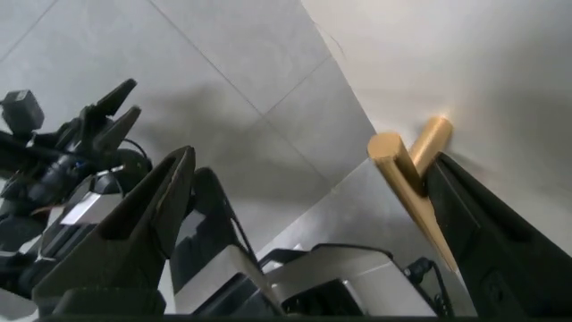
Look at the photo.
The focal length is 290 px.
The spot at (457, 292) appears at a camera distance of 62.1 cm.
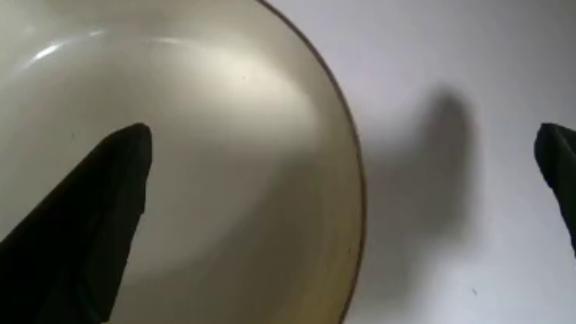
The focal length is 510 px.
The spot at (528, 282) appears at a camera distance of 16.0 cm.
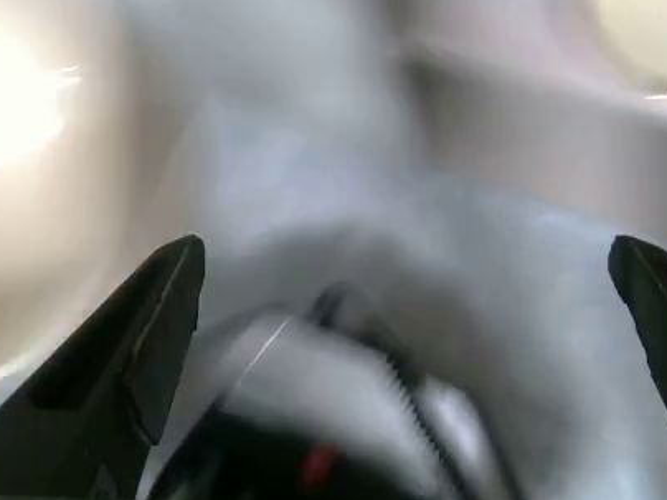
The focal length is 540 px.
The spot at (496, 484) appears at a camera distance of 52.0 cm.
